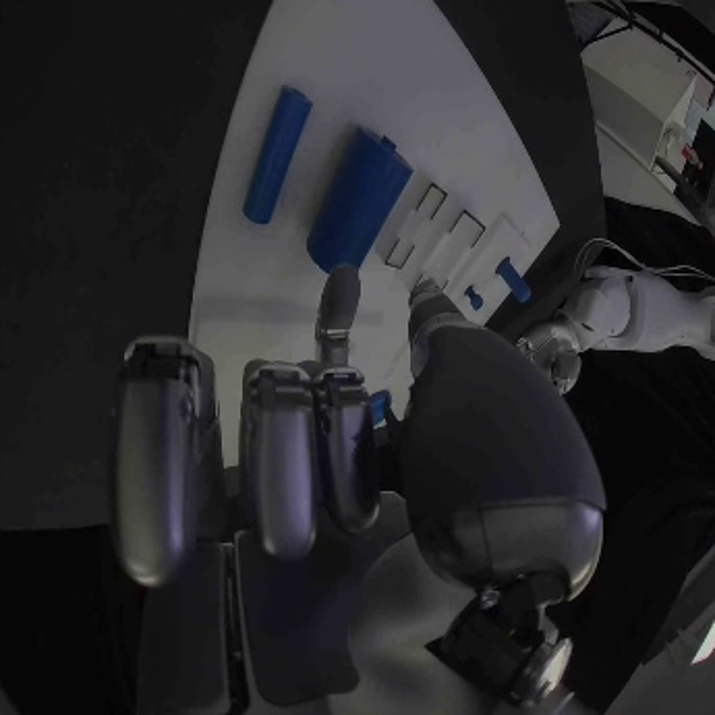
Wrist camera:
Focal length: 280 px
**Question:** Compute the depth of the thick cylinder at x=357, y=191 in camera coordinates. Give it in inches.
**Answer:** Approximately 4.9 inches.

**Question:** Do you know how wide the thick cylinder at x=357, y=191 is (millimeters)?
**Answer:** Close to 31 millimeters.

